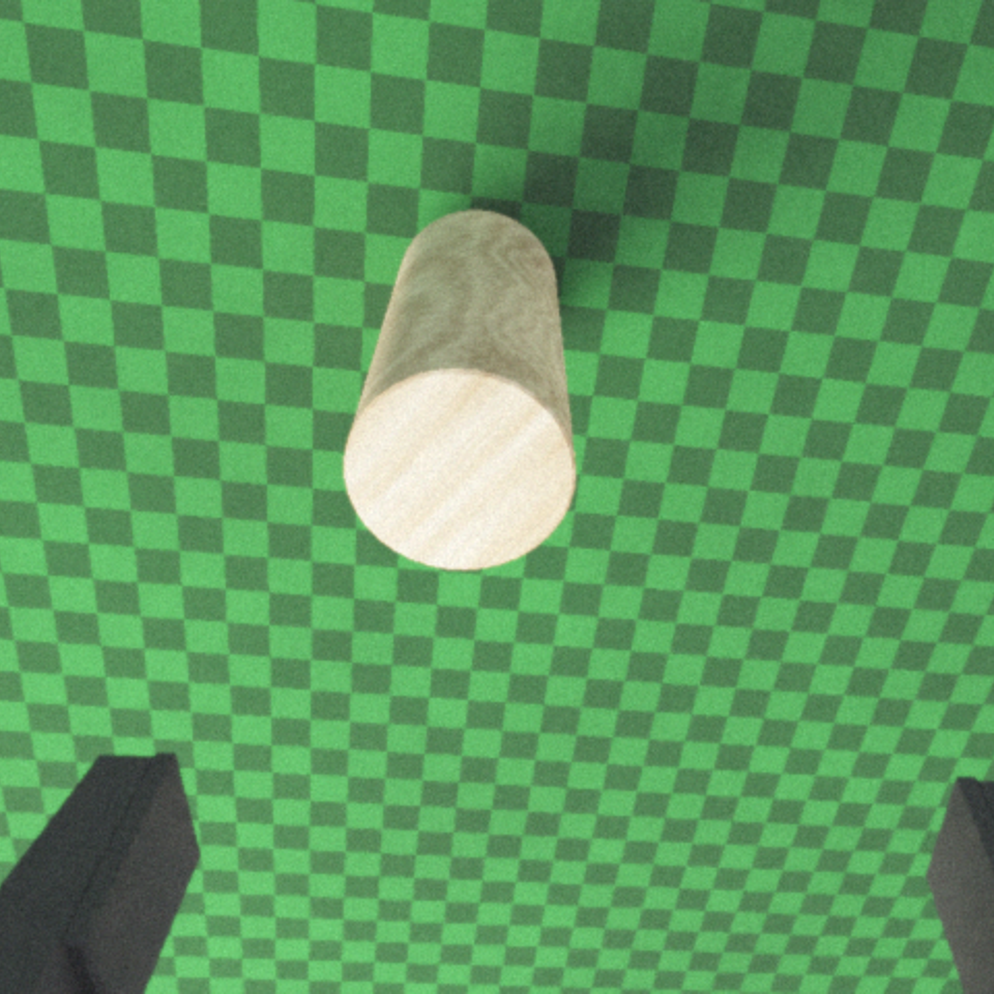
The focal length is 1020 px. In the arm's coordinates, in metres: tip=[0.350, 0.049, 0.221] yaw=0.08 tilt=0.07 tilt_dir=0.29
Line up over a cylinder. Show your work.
Cylinder: at (466, 400)
Spot straight below the gripper: (540, 342)
Gap right in the picture ≈ -0.013 m
Gap up in the picture ≈ 0.025 m (measured in the arm's xy plane; from this camera angle, the point appears below the landing spot)
Picture right, in the arm's axes = (cos(yaw), sin(yaw)) = (cos(0.08), sin(0.08)) = (0.997, 0.080)
Picture up, in the arm's axes = (-sin(yaw), cos(yaw)) = (-0.080, 0.997)
Move = gap right * picture right + gap up * picture up = -0.013 * (0.997, 0.080) + 0.025 * (-0.080, 0.997) = (-0.015, 0.024) m
Goal = tip + move = (0.350, 0.049) + (-0.015, 0.024) = (0.335, 0.073) m
Distance to move = sqrt((-0.015)^2 + 0.024^2) = 0.028 m
Lined up to begin with (within 0.02 m)? 0.028 >= 0.02, so no
